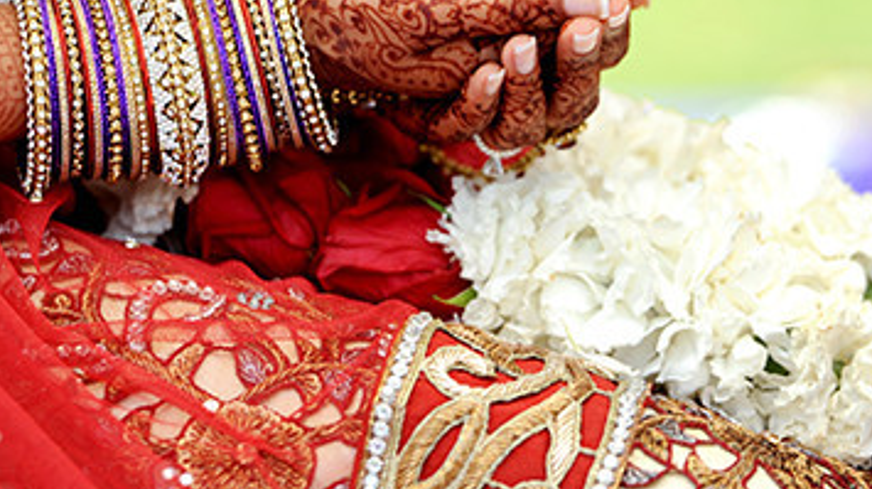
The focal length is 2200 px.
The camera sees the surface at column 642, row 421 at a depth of 64 cm.
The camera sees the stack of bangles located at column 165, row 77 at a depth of 68 cm.
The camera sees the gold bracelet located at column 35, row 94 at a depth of 67 cm.
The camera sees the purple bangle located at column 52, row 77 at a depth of 67 cm.
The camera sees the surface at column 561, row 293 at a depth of 69 cm.
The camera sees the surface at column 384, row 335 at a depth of 66 cm.
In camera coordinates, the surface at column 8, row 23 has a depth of 68 cm.
